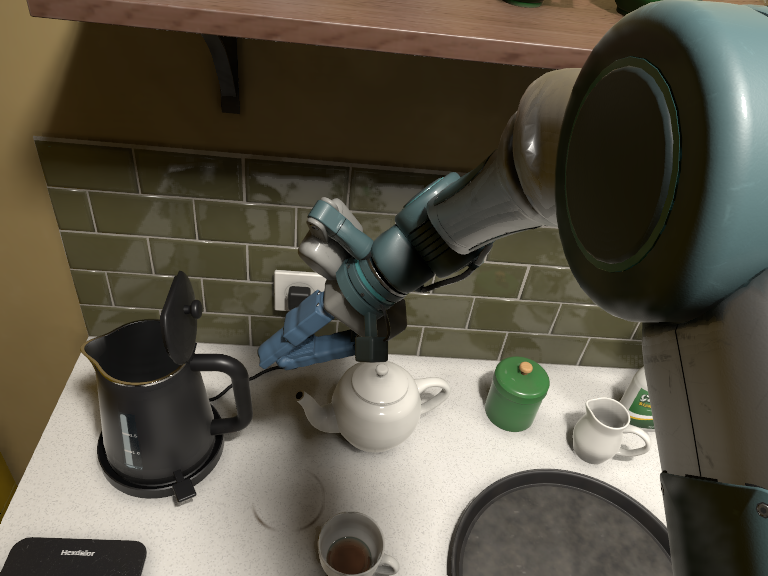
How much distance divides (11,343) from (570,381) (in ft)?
3.317

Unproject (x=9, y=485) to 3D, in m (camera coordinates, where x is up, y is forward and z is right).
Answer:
(-0.433, 1.383, -0.821)

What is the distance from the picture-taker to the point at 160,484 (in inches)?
35.44

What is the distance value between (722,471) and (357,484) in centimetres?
81.1

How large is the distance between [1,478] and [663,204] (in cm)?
152.8

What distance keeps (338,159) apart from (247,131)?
131 millimetres

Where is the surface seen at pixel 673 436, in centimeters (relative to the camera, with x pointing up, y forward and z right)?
(-5.0, 21.1, 9.7)

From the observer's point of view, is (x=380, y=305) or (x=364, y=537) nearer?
(x=380, y=305)

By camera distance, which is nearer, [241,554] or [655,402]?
[655,402]

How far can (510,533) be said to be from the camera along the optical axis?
91.3 cm

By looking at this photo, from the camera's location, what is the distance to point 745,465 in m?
0.181

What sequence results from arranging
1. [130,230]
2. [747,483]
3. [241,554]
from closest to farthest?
1. [747,483]
2. [241,554]
3. [130,230]

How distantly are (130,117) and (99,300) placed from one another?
352 millimetres

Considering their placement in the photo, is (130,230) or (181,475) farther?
(130,230)

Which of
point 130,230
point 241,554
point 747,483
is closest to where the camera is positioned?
point 747,483

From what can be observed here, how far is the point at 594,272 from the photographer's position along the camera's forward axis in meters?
0.228

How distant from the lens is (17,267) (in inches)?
39.98

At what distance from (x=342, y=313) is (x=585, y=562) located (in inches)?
21.79

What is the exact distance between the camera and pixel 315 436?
1.008 m

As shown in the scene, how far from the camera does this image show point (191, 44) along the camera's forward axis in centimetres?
79.0

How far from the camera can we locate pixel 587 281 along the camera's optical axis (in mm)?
233

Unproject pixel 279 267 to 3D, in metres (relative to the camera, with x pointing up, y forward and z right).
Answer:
(0.033, 1.019, -0.169)

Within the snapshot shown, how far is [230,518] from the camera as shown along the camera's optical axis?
0.888m
